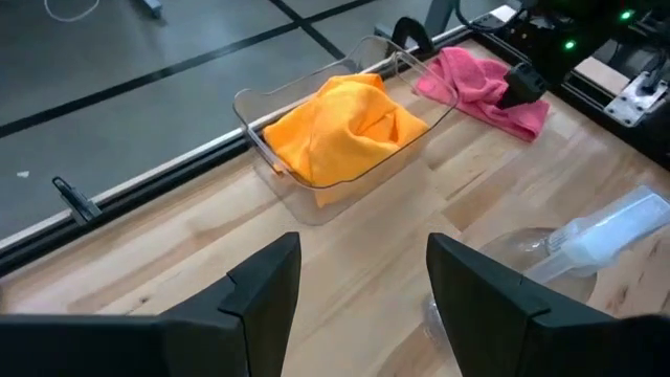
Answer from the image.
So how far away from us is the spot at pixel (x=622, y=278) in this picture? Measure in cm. 44.0cm
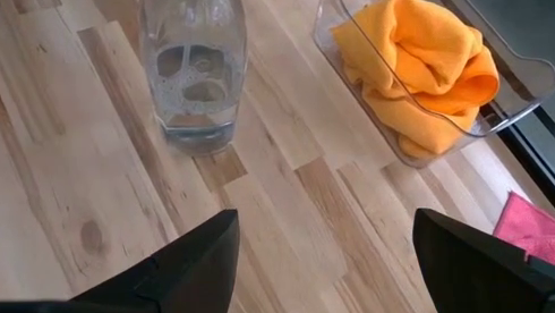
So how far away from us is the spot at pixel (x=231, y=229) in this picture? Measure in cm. 9.3cm
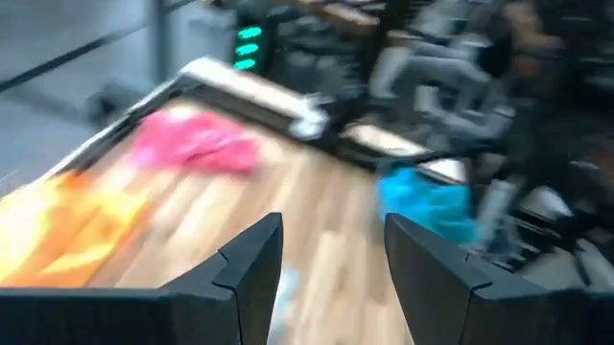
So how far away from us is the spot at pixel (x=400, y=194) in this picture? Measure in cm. 58.0cm
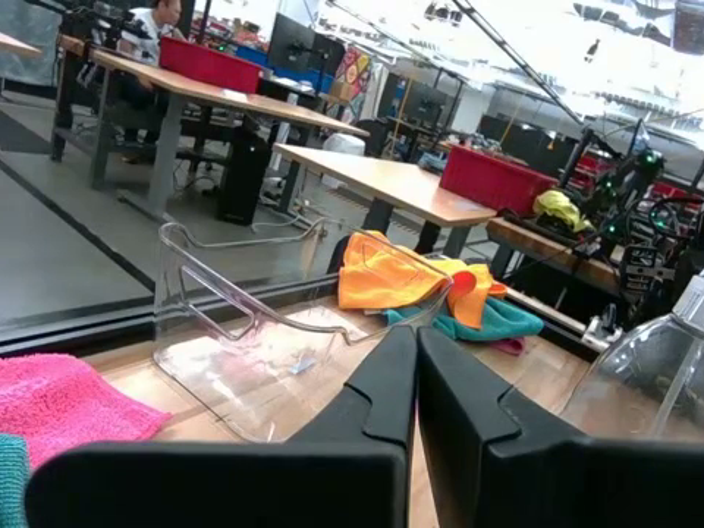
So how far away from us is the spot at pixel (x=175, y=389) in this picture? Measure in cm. 36.8cm
